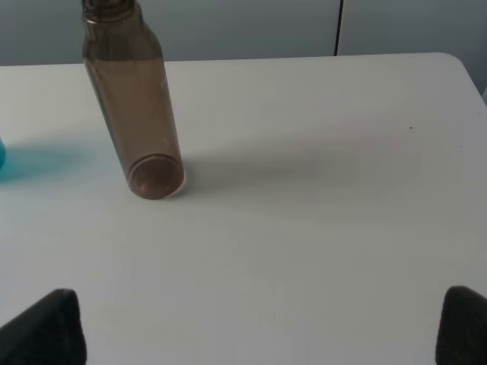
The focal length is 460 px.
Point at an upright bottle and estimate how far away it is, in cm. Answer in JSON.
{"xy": [137, 106], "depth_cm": 38.6}
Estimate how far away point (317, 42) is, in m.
0.75
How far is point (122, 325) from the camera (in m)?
0.39
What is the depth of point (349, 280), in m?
0.42
